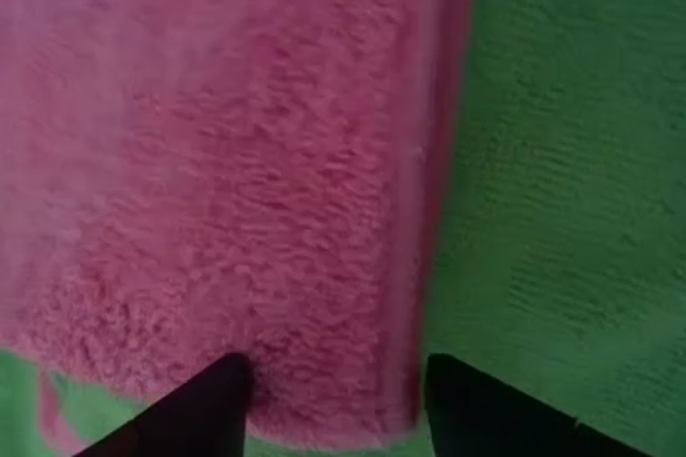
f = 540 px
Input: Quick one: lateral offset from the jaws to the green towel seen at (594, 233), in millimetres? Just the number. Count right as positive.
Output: 48
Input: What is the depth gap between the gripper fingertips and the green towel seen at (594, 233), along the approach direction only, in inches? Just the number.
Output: 0.3
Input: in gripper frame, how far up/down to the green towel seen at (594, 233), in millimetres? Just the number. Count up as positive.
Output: 29
